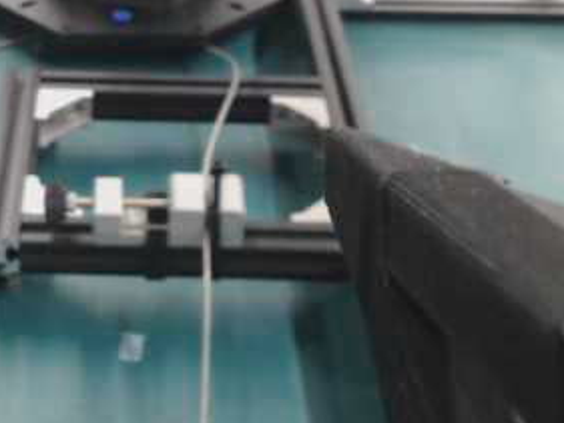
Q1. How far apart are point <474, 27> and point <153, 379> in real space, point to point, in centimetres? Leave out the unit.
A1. 38.0

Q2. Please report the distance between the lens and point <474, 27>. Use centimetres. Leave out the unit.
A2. 81.9

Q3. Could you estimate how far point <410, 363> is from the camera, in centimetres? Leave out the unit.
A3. 14.2

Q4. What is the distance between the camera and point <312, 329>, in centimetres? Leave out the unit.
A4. 57.2

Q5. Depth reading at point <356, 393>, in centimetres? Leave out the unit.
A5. 54.3

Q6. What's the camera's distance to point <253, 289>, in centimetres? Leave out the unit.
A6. 59.0

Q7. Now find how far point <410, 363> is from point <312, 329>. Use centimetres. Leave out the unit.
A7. 43.1

